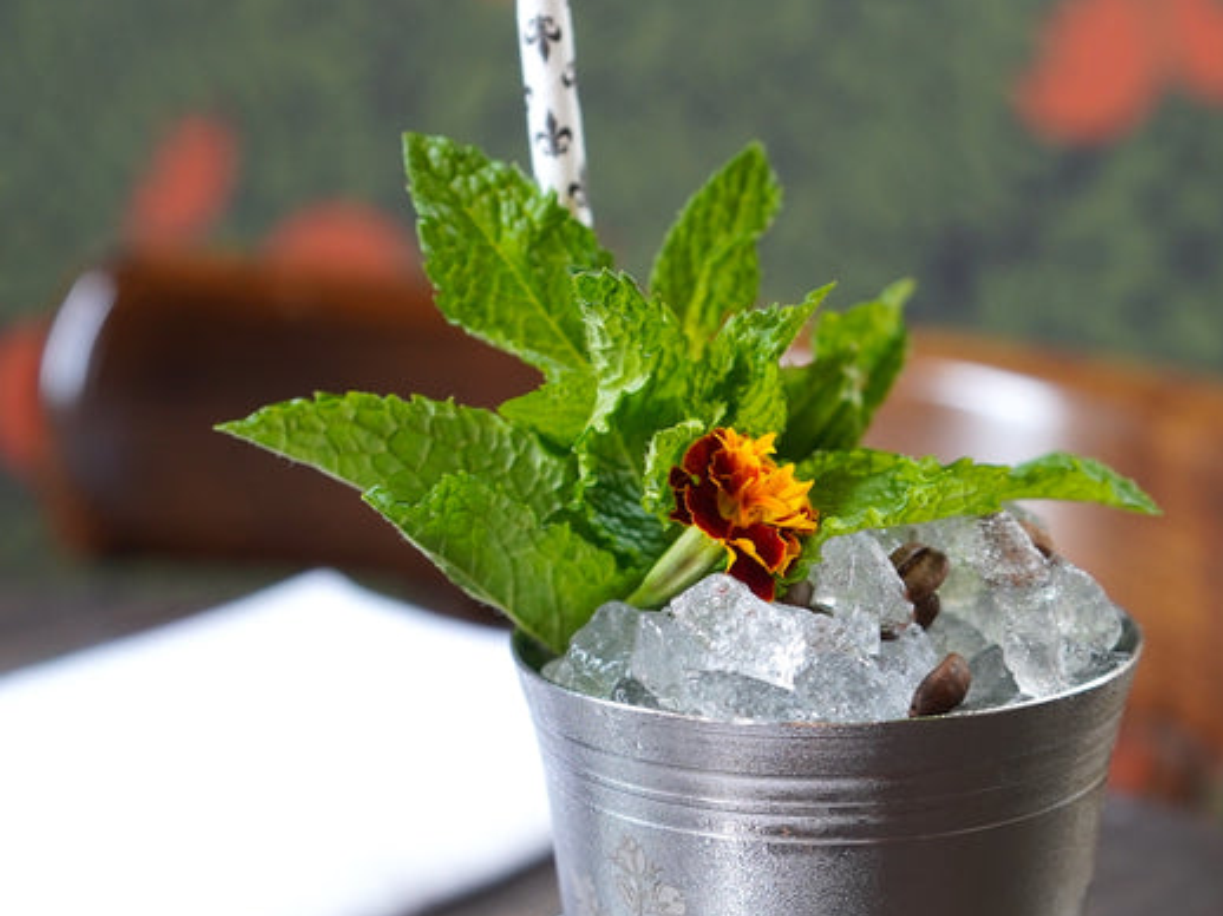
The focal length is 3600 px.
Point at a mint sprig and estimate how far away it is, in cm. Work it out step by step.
Pixel: (622, 397)
Edge pixels: (223, 428), (1150, 506)
Size in pixels = √((1150 - 223)² + (506 - 428)²) = 930 px
Actual size ≈ 13.5 cm
Distance = focal length × actual size / size in pixels = 3600 × 13.5 / 930 = 52.3 cm
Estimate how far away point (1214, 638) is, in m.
0.875
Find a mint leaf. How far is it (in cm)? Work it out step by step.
Pixel: (947, 487)
Edge pixels: (811, 492), (1141, 489)
Size in pixels = √((1141 - 811)² + (492 - 489)²) = 330 px
Actual size ≈ 4.8 cm
Distance = focal length × actual size / size in pixels = 3600 × 4.8 / 330 = 52.4 cm
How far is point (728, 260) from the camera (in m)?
0.551
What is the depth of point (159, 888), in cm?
67.5
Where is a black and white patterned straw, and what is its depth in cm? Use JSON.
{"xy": [551, 81], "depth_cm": 53.4}
